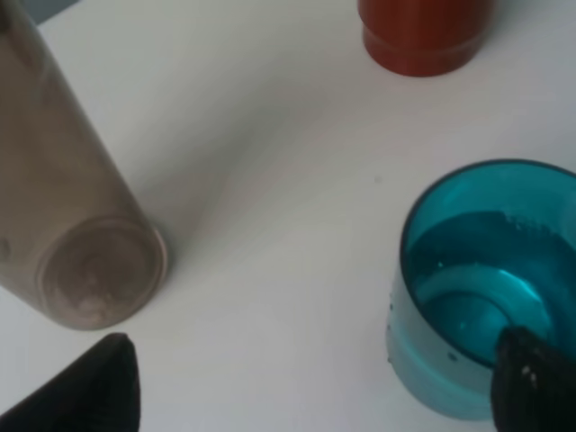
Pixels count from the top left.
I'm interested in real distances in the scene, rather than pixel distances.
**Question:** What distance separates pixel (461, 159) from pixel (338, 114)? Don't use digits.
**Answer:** Seven centimetres.

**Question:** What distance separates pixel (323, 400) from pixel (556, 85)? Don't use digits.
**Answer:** Twenty-two centimetres.

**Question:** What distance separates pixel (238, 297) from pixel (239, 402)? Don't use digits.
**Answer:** Five centimetres.

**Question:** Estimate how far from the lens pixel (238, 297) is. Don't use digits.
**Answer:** Twenty-six centimetres.

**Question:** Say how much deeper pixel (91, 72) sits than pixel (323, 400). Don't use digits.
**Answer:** Twelve centimetres.

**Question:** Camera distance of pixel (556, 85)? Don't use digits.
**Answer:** Thirty-one centimetres.

